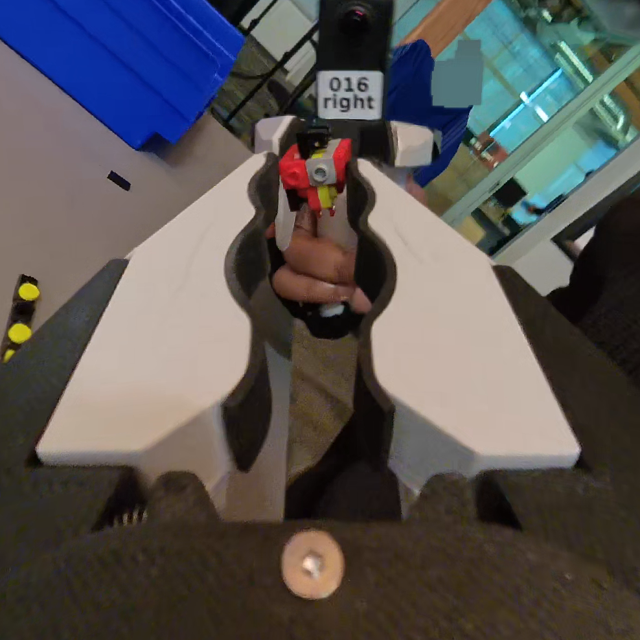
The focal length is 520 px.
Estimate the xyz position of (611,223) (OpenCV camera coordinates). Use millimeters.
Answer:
(177, -62, 309)

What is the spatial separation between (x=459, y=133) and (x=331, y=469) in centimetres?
201.9

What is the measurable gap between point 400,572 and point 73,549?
0.104ft

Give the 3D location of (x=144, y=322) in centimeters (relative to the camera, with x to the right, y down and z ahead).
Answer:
(-2.7, -0.1, 8.4)

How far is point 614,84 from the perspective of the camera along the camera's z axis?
3557 millimetres

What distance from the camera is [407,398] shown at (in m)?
0.074

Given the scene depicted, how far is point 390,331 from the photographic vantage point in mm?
83

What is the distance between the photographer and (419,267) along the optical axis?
93mm

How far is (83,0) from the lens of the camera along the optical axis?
325 millimetres

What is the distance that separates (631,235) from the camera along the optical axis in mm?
279

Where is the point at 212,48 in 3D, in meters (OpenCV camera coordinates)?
(-0.117, -0.300, 0.521)

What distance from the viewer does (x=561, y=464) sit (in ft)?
0.224

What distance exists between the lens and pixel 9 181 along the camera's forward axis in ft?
0.884

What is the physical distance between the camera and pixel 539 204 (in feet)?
14.926

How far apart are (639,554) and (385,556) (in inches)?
1.08
